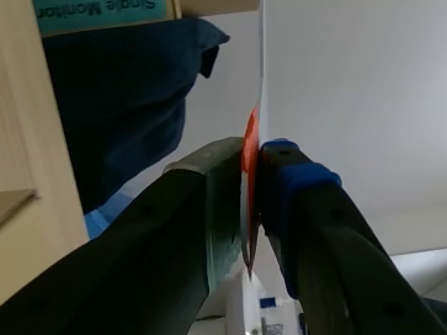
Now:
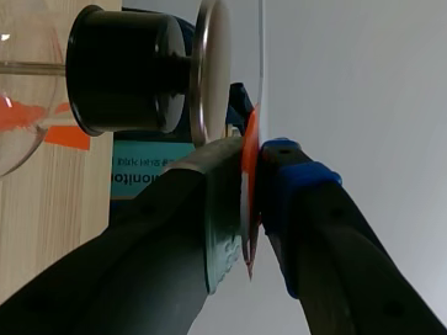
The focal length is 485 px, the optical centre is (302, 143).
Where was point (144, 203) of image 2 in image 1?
on the gripper
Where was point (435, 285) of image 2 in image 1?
[424, 82]
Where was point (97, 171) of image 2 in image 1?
[11, 5]
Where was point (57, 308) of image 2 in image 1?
on the gripper
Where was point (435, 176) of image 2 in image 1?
out of view
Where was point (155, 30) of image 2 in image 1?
moved
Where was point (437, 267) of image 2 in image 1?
[426, 65]
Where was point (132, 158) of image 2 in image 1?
out of view
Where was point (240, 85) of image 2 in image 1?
out of view
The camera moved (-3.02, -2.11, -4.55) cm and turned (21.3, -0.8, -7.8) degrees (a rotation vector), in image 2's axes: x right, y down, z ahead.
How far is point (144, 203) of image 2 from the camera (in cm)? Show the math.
In image 1: it moves with the camera, so can't triangulate
Estimated depth ≈ 8.9 cm
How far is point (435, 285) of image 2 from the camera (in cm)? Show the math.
In image 1: (424, 82)
Lens distortion: small
With the camera's turn undone = (424, 82) rotated by (-21.3, 0.8, 7.8) degrees = (430, 283)
Parallax in x = 430 - 435 = -5 px, too small to triangulate
Estimated depth ≈ 152.4 cm
